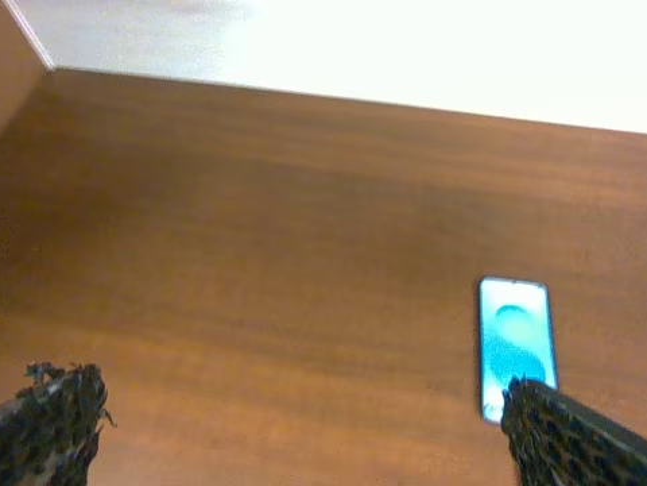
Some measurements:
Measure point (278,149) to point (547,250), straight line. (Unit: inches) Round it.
Taking depth into account, point (278,149) and point (547,250) are 15 in apart.

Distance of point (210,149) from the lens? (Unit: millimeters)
Point (210,149) sits 628 mm from the camera.

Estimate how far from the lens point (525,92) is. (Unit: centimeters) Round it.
The depth of point (525,92) is 62 cm.

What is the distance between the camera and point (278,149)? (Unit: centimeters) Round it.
The range from the camera to point (278,149) is 63 cm.

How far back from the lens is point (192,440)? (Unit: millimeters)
The distance between the lens and point (192,440) is 427 mm.

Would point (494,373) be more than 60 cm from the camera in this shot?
no

